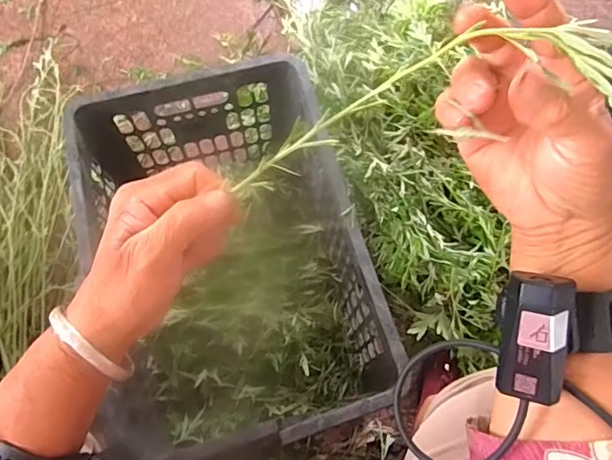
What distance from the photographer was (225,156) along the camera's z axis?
2.900 ft

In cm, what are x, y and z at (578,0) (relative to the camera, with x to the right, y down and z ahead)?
(59.4, -49.7, 107.7)

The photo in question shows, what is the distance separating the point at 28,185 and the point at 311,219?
1.687 ft

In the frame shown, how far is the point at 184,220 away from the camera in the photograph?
0.924ft

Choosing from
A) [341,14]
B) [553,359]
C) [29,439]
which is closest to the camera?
[553,359]

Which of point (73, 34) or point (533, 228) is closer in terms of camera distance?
point (533, 228)

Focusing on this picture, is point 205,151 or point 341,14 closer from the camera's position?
point 205,151

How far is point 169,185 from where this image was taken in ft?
0.969

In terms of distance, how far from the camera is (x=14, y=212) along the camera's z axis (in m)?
0.851

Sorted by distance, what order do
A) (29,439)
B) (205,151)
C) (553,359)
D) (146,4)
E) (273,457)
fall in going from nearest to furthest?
(553,359) → (29,439) → (273,457) → (205,151) → (146,4)

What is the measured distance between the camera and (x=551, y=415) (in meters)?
0.285

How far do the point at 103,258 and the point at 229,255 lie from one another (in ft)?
1.498

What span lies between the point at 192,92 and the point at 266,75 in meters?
0.108

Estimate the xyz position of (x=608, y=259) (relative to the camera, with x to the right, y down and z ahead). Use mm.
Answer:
(175, 17, 284)

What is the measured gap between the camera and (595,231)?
0.922ft

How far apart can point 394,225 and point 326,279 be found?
136 mm

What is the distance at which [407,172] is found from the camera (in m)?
0.806

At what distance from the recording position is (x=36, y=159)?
90.9 centimetres

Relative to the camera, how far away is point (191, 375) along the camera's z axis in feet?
2.305

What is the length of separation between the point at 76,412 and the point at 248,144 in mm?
638

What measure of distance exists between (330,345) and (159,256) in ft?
1.690

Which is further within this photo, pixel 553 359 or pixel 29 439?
pixel 29 439

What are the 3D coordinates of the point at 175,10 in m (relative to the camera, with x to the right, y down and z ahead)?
(-0.281, -0.470, 1.062)
